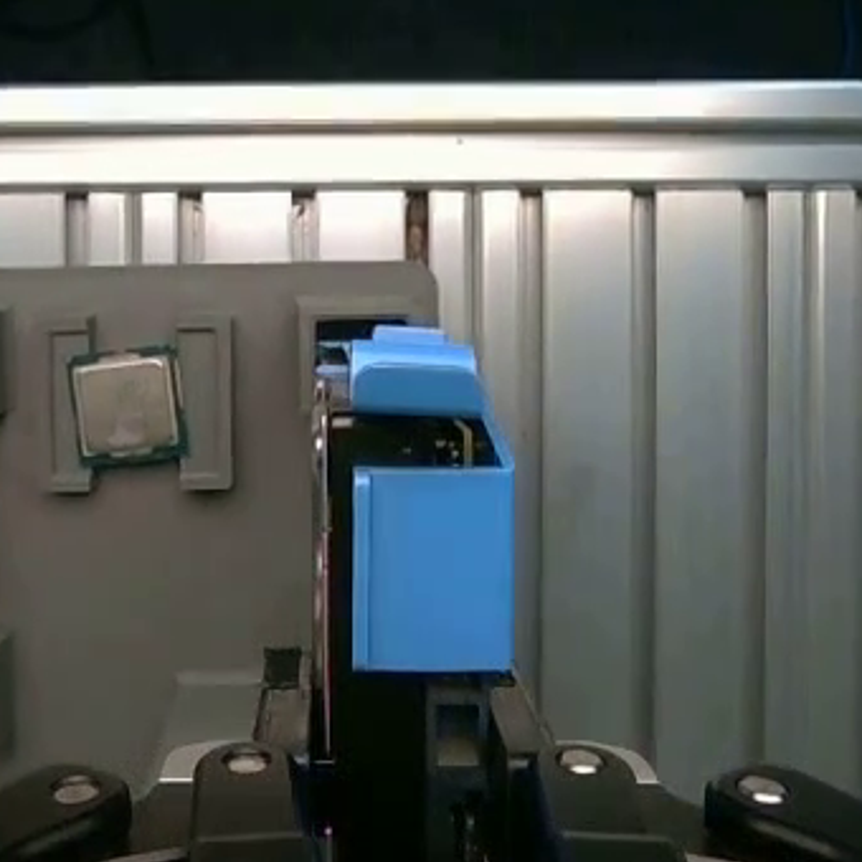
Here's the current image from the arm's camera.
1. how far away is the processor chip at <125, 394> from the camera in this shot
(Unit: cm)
Relative to the camera, the processor chip at <125, 394> sits at a depth of 33.2 cm.
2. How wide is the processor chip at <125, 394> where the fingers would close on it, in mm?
The processor chip at <125, 394> is roughly 35 mm across.
